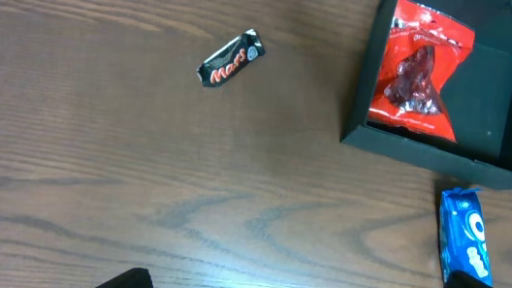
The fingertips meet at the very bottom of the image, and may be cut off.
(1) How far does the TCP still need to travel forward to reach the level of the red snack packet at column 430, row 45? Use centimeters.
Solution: 30.0 cm.
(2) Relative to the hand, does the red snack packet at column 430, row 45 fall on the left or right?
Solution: Right.
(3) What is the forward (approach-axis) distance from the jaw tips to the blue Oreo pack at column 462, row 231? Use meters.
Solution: 0.205 m.
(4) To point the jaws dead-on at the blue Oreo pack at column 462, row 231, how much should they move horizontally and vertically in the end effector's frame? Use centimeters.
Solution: 17.9 cm to the right; 13.0 cm down.
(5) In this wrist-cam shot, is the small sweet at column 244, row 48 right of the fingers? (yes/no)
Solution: No.
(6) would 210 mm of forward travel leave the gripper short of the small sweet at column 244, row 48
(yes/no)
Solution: Yes.
